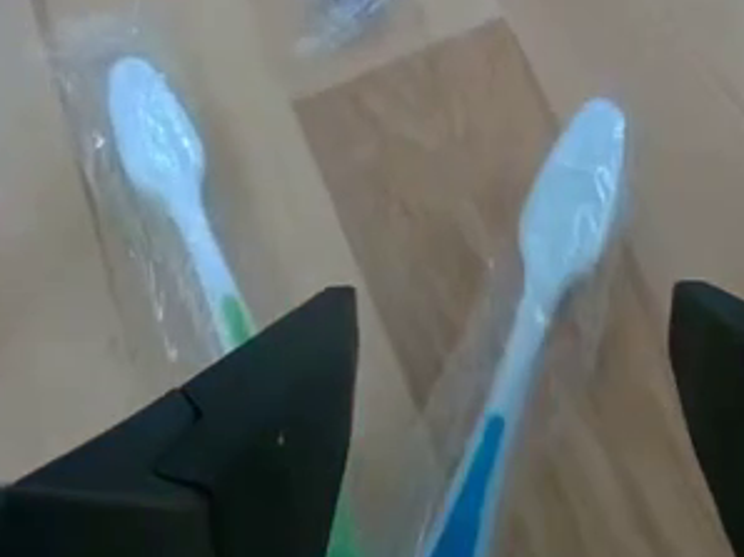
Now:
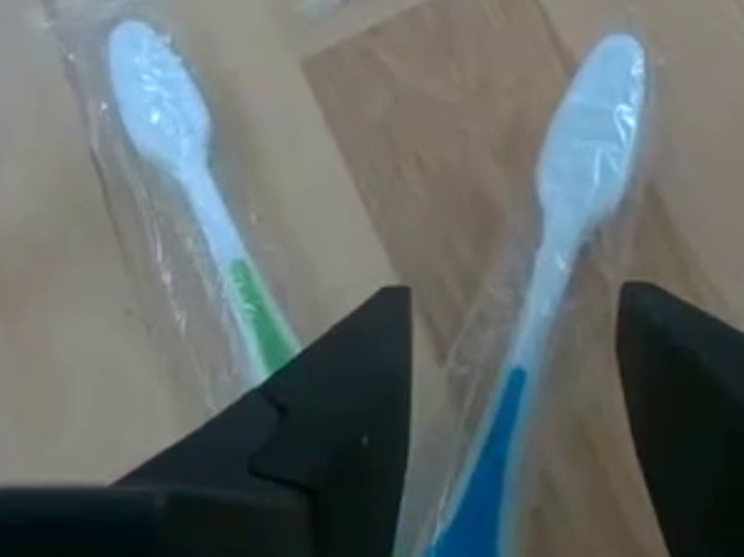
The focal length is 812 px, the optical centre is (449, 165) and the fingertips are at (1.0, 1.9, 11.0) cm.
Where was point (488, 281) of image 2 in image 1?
[469, 329]
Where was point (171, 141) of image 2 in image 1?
[166, 177]
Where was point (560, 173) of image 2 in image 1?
[542, 228]
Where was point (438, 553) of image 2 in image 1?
out of view
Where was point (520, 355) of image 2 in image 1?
[499, 403]
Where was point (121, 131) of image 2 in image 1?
[117, 166]
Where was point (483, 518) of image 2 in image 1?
out of view
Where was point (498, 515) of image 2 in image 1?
[472, 556]
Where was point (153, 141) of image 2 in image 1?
[149, 177]
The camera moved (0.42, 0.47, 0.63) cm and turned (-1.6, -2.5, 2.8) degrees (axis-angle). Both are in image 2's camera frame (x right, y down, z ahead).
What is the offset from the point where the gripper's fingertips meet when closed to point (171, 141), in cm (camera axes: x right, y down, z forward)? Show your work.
In image 1: (166, 177)
Lens distortion: small
With the camera's turn undone = (166, 177) rotated by (1.6, 2.5, -2.8) degrees = (206, 167)
Shift in x = 206 - 171 = 35 px
Pixels from centre = 206 - 449 = -243 px
Depth = (focal length * move right - pixels from centre * move ahead) / shift = (812 * 0.42 - (-243) * 0.63) / 35 = (341.04 - (-153.09)) / 35 = 494.13 / 35 = 14.1 cm
Right of the camera = (x - centre x) * depth / focal length = (171 - 449) * 14.1 / 812 = -4.8 cm
Down from the camera = (y - centre y) * depth / focal length = (141 - 165) * 14.1 / 812 = -0.4 cm
From the fingertips = (right, down, depth) - fingertips = (-4.8, -0.4, 14.1) - (1.0, 1.9, 11.0) = (-5.8, -2.3, 3.1) cm
Would closing now pinch that exact spot? no
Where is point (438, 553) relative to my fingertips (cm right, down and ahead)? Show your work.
In image 1: out of view, so can't triangulate
Depth by eye ≈ 10.5 cm
Right of the camera = (x - centre x) * depth / focal length = (438 - 449) * 10.5 / 812 = -0.1 cm
Down from the camera = (y - centre y) * depth / focal length = (553 - 165) * 10.5 / 812 = 5.0 cm
From the fingertips = (right, down, depth) - fingertips = (-0.1, 5.0, 10.5) - (1.0, 1.9, 11.0) = (-1.1, 3.1, -0.5) cm
Would closing now pinch that exact spot? no
